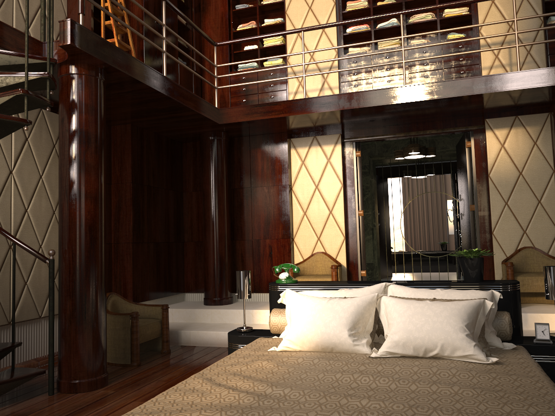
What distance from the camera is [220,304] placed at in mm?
5232

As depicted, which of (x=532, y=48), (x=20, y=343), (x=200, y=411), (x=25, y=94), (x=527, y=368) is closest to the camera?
(x=200, y=411)

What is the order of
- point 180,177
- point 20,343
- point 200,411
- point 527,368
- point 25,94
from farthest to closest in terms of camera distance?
point 180,177 > point 20,343 > point 25,94 > point 527,368 > point 200,411

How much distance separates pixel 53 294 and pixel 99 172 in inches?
34.2

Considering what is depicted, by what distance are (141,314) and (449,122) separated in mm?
3700

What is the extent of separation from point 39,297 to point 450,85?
4012 millimetres

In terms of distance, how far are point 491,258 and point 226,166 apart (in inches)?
118

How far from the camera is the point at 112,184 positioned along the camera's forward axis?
4.93m

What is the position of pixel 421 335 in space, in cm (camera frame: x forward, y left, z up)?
(218, -65, -58)

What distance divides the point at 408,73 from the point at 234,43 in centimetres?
192

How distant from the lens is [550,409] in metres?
1.51

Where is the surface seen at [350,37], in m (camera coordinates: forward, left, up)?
(5.69, -0.86, 2.02)

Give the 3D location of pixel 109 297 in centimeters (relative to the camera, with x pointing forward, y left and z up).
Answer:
(414, 145, -77)

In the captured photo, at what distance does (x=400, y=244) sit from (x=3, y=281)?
16.8 feet

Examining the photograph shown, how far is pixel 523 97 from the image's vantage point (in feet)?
14.6

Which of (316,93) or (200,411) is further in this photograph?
(316,93)

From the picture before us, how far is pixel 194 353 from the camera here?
13.7ft

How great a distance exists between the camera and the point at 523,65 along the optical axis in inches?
192

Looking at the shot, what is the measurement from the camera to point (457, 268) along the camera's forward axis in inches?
265

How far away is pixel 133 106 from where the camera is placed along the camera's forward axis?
4327 millimetres

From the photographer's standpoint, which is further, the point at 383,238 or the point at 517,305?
the point at 383,238

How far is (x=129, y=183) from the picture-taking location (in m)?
4.87
